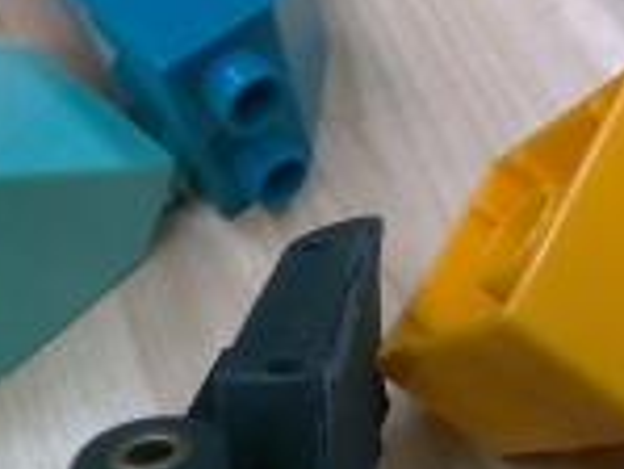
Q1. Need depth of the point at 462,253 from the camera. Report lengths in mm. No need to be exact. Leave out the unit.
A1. 92

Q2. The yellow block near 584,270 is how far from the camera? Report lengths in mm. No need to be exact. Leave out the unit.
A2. 71

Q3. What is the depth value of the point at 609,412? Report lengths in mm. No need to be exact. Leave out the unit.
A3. 71

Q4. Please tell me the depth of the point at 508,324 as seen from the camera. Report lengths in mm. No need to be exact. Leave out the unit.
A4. 69

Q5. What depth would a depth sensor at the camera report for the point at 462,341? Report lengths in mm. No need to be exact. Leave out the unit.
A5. 75

